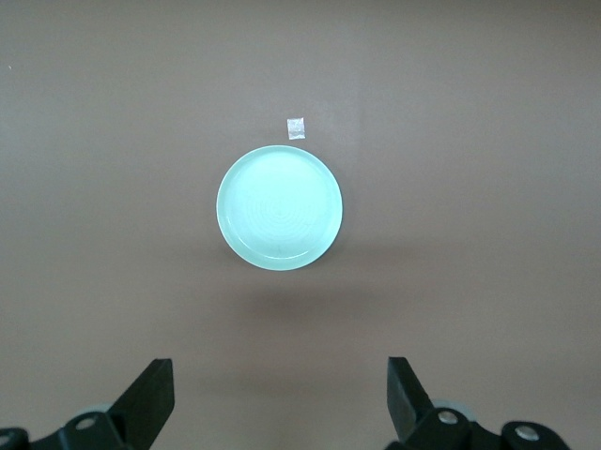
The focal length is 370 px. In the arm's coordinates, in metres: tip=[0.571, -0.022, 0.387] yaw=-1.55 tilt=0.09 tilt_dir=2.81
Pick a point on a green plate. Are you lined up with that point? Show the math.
Green plate: pixel (278, 197)
Spot straight below the gripper: (304, 225)
Gap right in the picture: about -0.039 m
Gap up in the picture: about 0.042 m
Picture right, in the arm's axes = (cos(yaw), sin(yaw)) = (cos(-1.55), sin(-1.55)) = (0.021, -1.000)
Picture up, in the arm's axes = (-sin(yaw), cos(yaw)) = (1.000, 0.021)
Move = gap right * picture right + gap up * picture up = -0.039 * (0.021, -1.000) + 0.042 * (1.000, 0.021) = (0.041, 0.040) m
Target = tip + move = (0.571, -0.022) + (0.041, 0.040) = (0.612, 0.018) m
Distance to move = sqrt(0.041^2 + 0.040^2) = 0.057 m
Lined up (within 0.02 m)? 0.057 >= 0.02, so no
